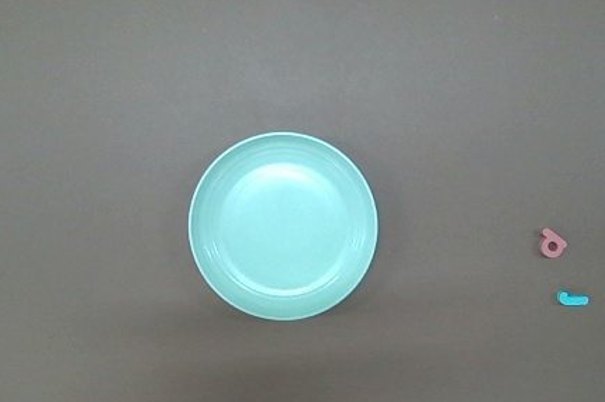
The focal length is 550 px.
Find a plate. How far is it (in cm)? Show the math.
Position in the image: (282, 210)
Edges: (216, 160), (349, 293)
Apparent size = √((349 − 216)² + (293 − 160)²) = 188 px
Physical size ≈ 19.7 cm
Depth = focal length × physical size / apparent size = 550 × 19.7 / 188 = 57.6 cm
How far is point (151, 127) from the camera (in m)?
0.577
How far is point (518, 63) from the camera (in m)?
0.568
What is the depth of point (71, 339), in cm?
61.4
